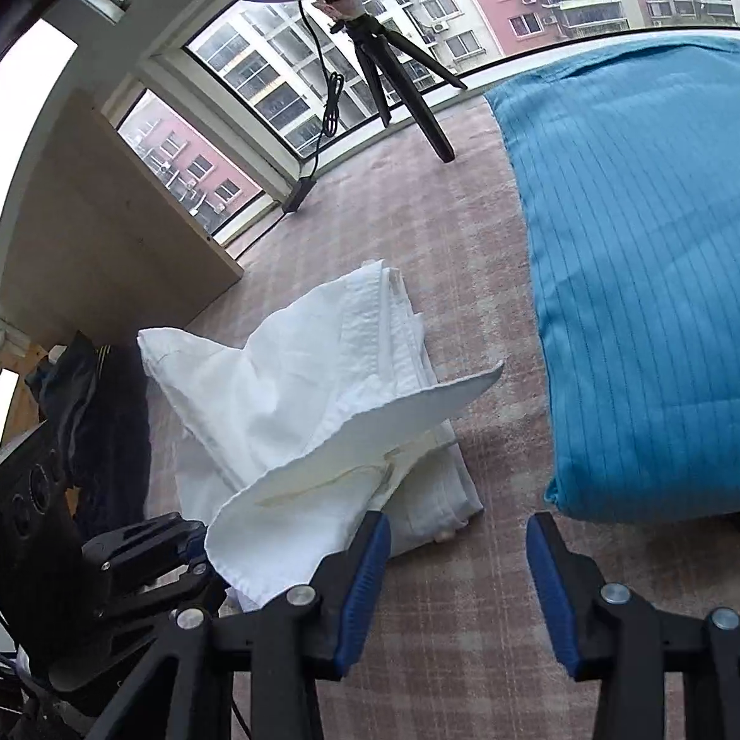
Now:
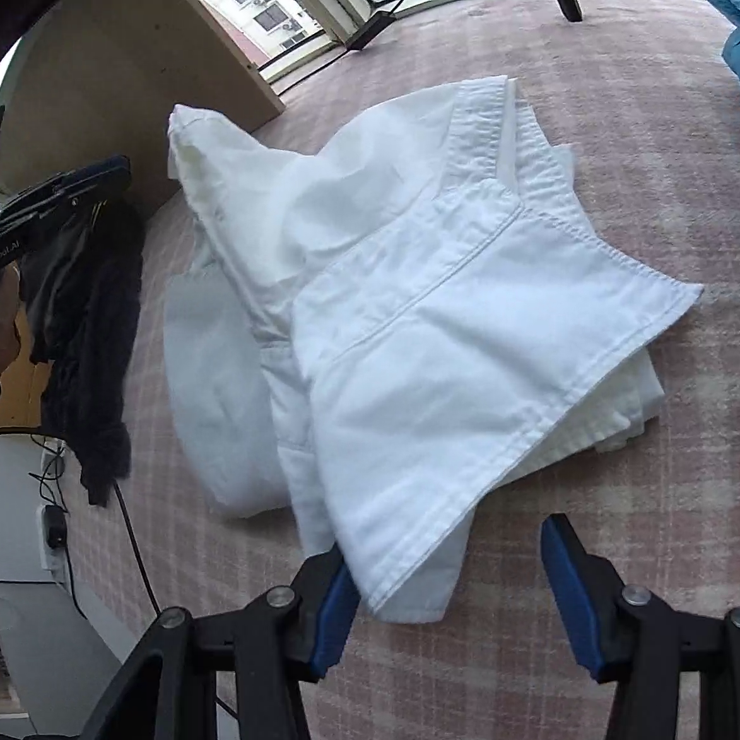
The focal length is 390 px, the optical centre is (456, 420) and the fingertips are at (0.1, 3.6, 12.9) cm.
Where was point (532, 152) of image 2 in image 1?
[396, 326]
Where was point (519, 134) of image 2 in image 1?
[391, 316]
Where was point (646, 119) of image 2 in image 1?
[486, 263]
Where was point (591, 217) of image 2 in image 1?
[437, 371]
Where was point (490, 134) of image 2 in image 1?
[371, 333]
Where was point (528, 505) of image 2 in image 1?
[409, 578]
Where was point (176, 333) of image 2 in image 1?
[184, 479]
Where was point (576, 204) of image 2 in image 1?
[422, 366]
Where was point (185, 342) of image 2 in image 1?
[191, 486]
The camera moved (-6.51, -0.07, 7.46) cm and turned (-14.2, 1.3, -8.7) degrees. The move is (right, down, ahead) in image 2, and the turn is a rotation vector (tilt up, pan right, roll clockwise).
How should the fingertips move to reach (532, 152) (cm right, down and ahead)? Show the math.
In image 1: (396, 326)
Lens distortion: too large to triangulate
Depth by eye ≈ 14.6 cm
Right of the camera ≈ 3.5 cm
Down from the camera ≈ -12.3 cm
Offset = (right, down, depth) − fingertips = (3.5, -12.3, 14.6) − (0.1, 3.6, 12.9) = (3.4, -15.9, 1.7) cm
Would closing now pinch that exact spot? no
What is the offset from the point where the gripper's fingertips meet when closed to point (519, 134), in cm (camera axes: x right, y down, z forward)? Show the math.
In image 1: (391, 316)
Lens distortion: too large to triangulate
Depth by eye ≈ 15.0 cm
Right of the camera ≈ 3.1 cm
Down from the camera ≈ -13.9 cm
Offset = (right, down, depth) − fingertips = (3.1, -13.9, 15.0) − (0.1, 3.6, 12.9) = (3.0, -17.5, 2.1) cm
Would closing now pinch that exact spot? no
